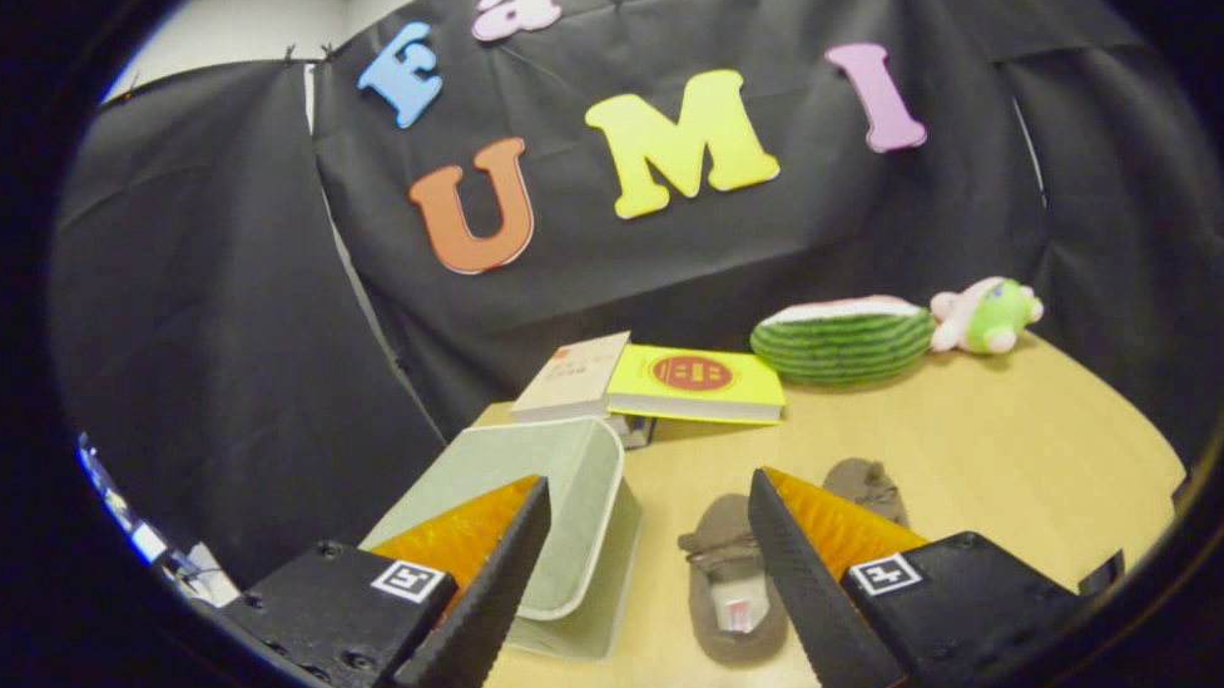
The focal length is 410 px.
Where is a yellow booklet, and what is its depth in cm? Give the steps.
Pixel: (697, 385)
Edges: (611, 378), (782, 392)
Size in pixels = sqrt((782 - 611)^2 + (392 - 378)^2) = 172 px
Actual size: about 26.0 cm
Depth = focal length * actual size / size in pixels = 410 * 26.0 / 172 = 62.0 cm
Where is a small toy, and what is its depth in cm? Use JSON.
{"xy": [986, 313], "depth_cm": 47.8}
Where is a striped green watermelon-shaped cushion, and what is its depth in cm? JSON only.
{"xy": [847, 341], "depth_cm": 55.4}
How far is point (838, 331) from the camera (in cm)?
55.9
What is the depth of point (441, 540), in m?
0.087
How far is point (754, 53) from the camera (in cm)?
69.5
